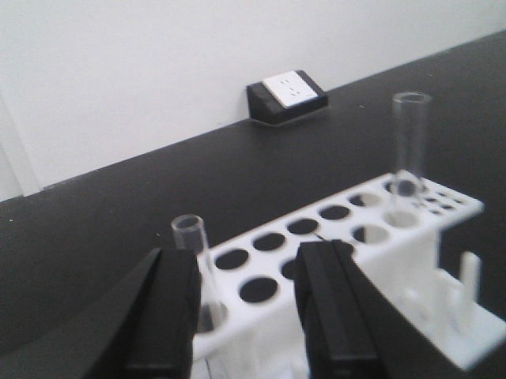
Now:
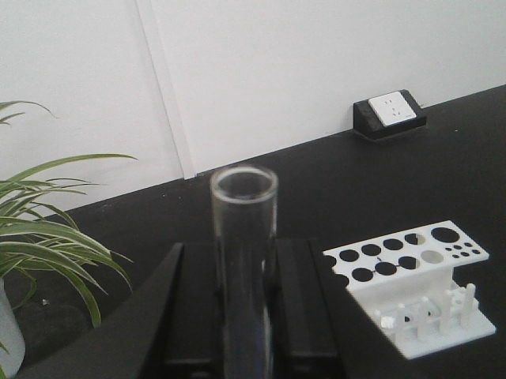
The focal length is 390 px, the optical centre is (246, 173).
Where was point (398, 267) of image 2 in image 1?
[354, 244]
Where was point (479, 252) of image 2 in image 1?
[465, 201]
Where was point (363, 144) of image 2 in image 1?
[263, 130]
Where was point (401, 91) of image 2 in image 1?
[296, 71]
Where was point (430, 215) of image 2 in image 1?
hidden
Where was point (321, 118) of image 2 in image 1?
[210, 105]
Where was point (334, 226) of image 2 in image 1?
[240, 221]
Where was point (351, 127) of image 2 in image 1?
[247, 116]
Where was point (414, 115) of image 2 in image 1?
[315, 94]
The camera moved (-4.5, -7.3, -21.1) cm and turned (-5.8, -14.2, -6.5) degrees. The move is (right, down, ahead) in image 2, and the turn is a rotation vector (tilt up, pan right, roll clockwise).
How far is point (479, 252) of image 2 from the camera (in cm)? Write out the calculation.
In image 1: (465, 201)
Lens distortion: small
With the camera's turn undone = (465, 201) rotated by (5.8, 14.2, 6.5) degrees = (611, 199)
Parallax in x = 611 - 479 = 132 px
Pixels from centre = 611 - 246 = 365 px
Depth = (focal length * move right - pixels from centre * move ahead) / parallax = (390 * (-4.5) - 365 * (-21.1)) / 132 = (-1755 - (-7701.5)) / 132 = 5946.5 / 132 = 45.0 cm
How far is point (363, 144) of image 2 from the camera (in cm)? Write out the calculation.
In image 1: (263, 130)
Lens distortion: small
With the camera's turn undone = (263, 130) rotated by (5.8, 14.2, 6.5) degrees = (372, 95)
Parallax in y = 95 - 144 = -49 px
Pixels from centre = 95 - 173 = -78 px
Depth = (focal length * move down - pixels from centre * move ahead) / parallax = (390 * (-7.3) - (-78) * (-21.1)) / (-49) = (-2847 - 1645.8) / (-49) = -4492.8 / (-49) = 91.7 cm
